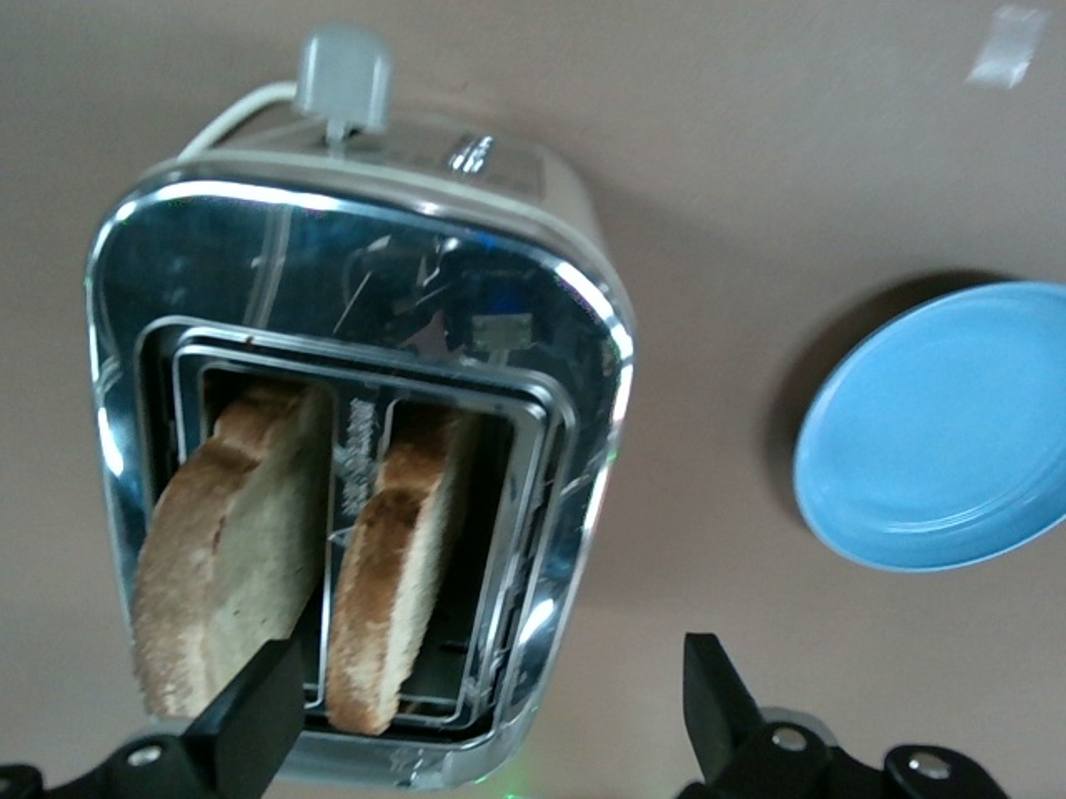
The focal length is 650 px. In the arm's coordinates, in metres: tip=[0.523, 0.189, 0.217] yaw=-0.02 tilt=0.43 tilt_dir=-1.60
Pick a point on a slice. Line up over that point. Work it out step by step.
Slice: at (235, 545)
Spot straight below the gripper: (505, 531)
Gap right in the picture ≈ -0.070 m
Gap up in the picture ≈ 0.021 m (measured in the arm's xy plane; from this camera angle, the point appears below the landing spot)
Picture right, in the arm's axes = (cos(yaw), sin(yaw)) = (cos(-0.02), sin(-0.02)) = (1.000, -0.020)
Picture up, in the arm's axes = (-sin(yaw), cos(yaw)) = (0.020, 1.000)
Move = gap right * picture right + gap up * picture up = -0.070 * (1.000, -0.020) + 0.021 * (0.020, 1.000) = (-0.070, 0.022) m
Target = tip + move = (0.523, 0.189) + (-0.070, 0.022) = (0.453, 0.211) m
Distance to move = sqrt((-0.070)^2 + 0.022^2) = 0.073 m
Lined up before the move (within 0.02 m)? 0.073 >= 0.02, so no
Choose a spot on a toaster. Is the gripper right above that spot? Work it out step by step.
Toaster: at (372, 253)
Spot straight below the gripper: (505, 531)
Gap right in the picture ≈ -0.029 m
Gap up in the picture ≈ 0.090 m
Picture right, in the arm's axes = (cos(yaw), sin(yaw)) = (cos(-0.02), sin(-0.02)) = (1.000, -0.020)
Picture up, in the arm's axes = (-sin(yaw), cos(yaw)) = (0.020, 1.000)
Move = gap right * picture right + gap up * picture up = -0.029 * (1.000, -0.020) + 0.090 * (0.020, 1.000) = (-0.027, 0.091) m
Target = tip + move = (0.523, 0.189) + (-0.027, 0.091) = (0.496, 0.280) m
Distance to move = sqrt((-0.027)^2 + 0.091^2) = 0.095 m
Lined up (within 0.02 m)? 0.095 >= 0.02, so no
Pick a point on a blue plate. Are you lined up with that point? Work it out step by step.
Blue plate: at (930, 450)
Spot straight below the gripper: (505, 531)
Gap right in the picture ≈ 0.255 m
Gap up in the picture ≈ -0.091 m (measured in the arm's xy plane; from this camera angle, the point appears above the landing spot)
Picture right, in the arm's axes = (cos(yaw), sin(yaw)) = (cos(-0.02), sin(-0.02)) = (1.000, -0.020)
Picture up, in the arm's axes = (-sin(yaw), cos(yaw)) = (0.020, 1.000)
Move = gap right * picture right + gap up * picture up = 0.255 * (1.000, -0.020) + (-0.091) * (0.020, 1.000) = (0.253, -0.096) m
Target = tip + move = (0.523, 0.189) + (0.253, -0.096) = (0.776, 0.093) m
Distance to move = sqrt(0.253^2 + (-0.096)^2) = 0.271 m
Lined up (within 0.02 m)? 0.271 >= 0.02, so no
